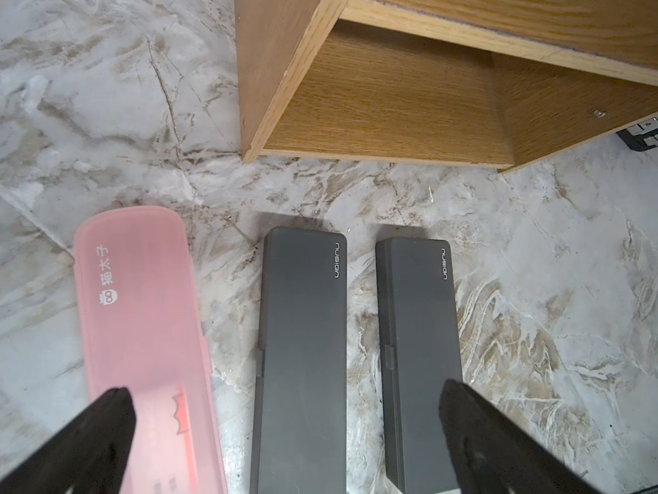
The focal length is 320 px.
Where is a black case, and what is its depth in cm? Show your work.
Location: (418, 314)
Edges: (381, 367), (460, 363)
Size in pixels = sqrt((460 - 381)**2 + (367 - 363)**2) = 79 px
Actual size ~ 7.2 cm
Depth = focal length * actual size / size in pixels = 320 * 7.2 / 79 = 29.2 cm
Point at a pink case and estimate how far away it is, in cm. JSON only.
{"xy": [145, 344], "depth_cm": 21.6}
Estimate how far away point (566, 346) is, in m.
0.365
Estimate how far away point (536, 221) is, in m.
0.386
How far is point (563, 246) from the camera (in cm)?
39.4
